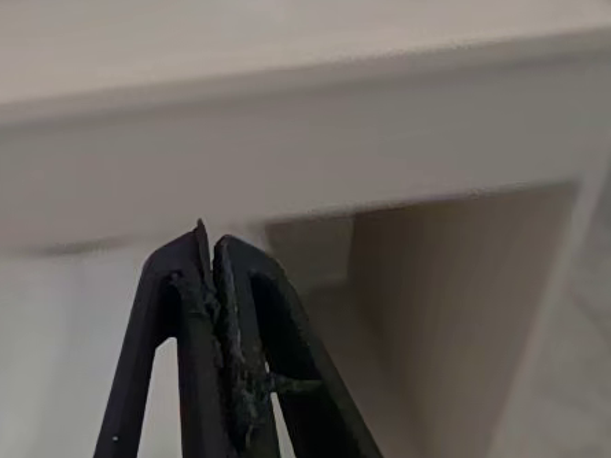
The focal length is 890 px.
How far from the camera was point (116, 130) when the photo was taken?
45.0 cm

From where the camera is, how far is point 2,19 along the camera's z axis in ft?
1.587

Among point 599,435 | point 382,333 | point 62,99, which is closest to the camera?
point 62,99

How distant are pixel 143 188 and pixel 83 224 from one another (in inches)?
1.55

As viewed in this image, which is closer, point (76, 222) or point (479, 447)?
point (76, 222)

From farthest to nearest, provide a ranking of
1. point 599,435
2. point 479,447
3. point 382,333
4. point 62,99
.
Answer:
point 599,435
point 382,333
point 479,447
point 62,99

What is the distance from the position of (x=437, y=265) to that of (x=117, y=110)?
1.469ft

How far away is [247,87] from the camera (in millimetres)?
455

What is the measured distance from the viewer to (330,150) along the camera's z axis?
1.646 ft

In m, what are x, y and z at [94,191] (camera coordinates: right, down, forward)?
(-0.113, -0.021, 0.469)

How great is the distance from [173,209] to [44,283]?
0.571ft

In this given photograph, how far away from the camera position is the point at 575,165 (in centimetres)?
57.7

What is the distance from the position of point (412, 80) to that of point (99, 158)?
166mm

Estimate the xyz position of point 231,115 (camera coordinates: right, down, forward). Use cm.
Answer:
(-4.0, -5.8, 46.6)

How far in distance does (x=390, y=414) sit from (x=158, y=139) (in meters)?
0.527

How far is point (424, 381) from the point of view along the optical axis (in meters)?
0.867

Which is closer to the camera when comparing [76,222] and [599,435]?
[76,222]

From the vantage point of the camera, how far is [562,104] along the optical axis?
535 millimetres

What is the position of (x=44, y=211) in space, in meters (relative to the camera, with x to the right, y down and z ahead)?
(-0.141, -0.011, 0.471)

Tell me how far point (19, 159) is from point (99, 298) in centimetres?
22.3

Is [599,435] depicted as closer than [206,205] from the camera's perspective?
No

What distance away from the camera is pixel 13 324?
640 millimetres

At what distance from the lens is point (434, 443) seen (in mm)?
860
